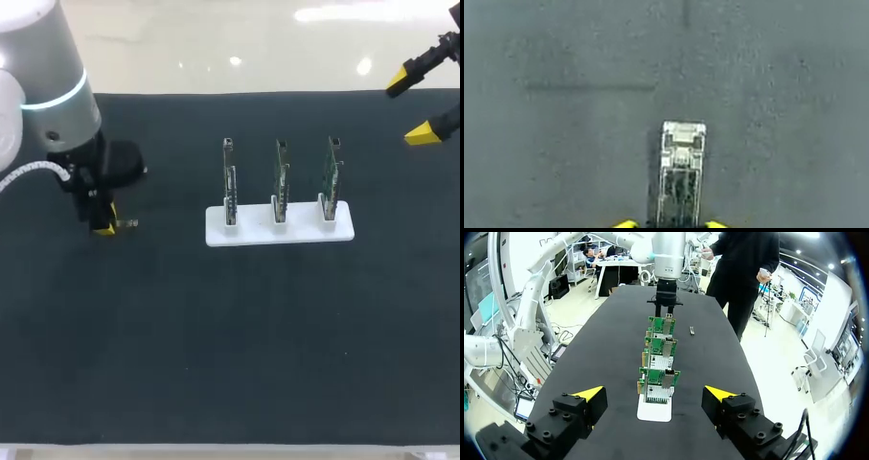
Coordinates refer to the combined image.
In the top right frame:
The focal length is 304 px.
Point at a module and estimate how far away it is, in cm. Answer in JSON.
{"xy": [678, 172], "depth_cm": 10.7}
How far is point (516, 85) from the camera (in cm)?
11.5
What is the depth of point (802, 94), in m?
0.114
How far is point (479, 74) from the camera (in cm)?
11.6
